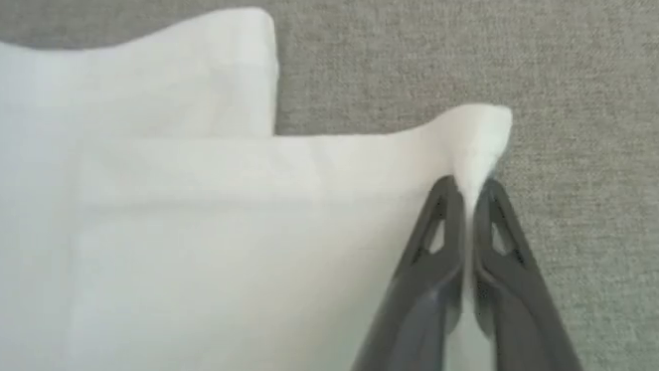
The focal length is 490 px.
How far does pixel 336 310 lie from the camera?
0.369 ft

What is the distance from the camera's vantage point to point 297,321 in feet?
0.377

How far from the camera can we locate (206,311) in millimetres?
121

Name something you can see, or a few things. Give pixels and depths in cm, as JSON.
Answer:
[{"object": "garment", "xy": [481, 138], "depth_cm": 10.7}]

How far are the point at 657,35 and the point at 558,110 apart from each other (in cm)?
3.6

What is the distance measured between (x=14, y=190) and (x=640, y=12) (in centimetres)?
16.6

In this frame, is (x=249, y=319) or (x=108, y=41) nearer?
(x=249, y=319)

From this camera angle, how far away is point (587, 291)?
10.1cm

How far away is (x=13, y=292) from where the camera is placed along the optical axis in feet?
0.439

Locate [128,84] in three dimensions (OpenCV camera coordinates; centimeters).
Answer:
(-5.0, -2.6, 13.8)

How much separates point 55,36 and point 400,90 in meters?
0.092

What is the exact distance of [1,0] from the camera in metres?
0.151

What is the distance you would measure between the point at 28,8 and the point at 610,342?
170 mm

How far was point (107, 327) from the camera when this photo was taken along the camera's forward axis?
0.415ft

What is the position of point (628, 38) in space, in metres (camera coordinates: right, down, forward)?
(0.077, -0.038, 0.112)

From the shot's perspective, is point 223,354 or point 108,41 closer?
point 223,354

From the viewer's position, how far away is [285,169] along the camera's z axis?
0.121 m
